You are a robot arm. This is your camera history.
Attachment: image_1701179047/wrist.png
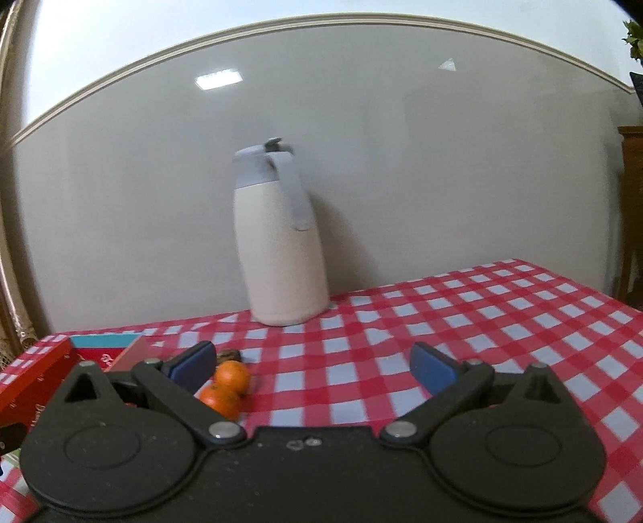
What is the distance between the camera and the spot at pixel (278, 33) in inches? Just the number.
17.5
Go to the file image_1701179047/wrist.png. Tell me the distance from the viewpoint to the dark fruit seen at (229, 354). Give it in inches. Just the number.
12.9
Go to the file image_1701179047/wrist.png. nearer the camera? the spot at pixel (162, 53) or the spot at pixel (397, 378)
spot at pixel (397, 378)
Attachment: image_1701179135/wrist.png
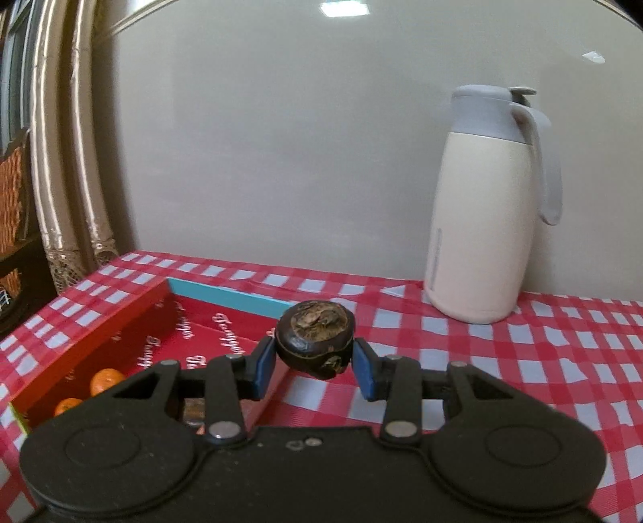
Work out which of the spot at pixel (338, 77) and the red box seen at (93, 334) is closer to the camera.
red box seen at (93, 334)
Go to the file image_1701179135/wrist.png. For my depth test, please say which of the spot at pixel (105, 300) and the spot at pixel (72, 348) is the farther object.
spot at pixel (105, 300)
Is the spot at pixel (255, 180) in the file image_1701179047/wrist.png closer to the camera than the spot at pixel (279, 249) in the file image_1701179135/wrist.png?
yep
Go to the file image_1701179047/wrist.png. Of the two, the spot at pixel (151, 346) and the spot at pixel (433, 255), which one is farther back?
spot at pixel (433, 255)
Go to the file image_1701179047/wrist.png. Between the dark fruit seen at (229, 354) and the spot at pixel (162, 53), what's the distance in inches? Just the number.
23.6
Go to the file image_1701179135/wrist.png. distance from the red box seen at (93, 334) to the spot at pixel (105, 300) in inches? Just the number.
7.5
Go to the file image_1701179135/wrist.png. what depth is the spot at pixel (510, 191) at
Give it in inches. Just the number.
9.5
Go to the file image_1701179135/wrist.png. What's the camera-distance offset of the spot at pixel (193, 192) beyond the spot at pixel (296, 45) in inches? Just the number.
6.4
